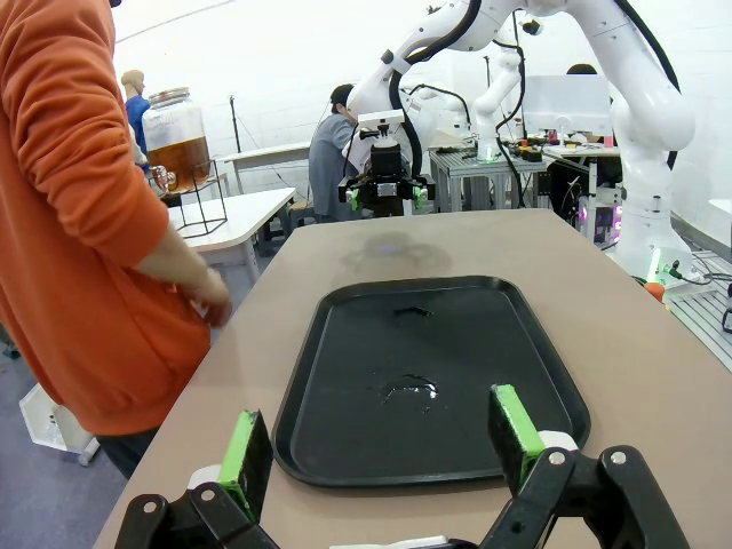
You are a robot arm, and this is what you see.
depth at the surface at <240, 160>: 143 inches
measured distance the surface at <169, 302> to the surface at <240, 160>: 140 inches
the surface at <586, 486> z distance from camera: 4 inches
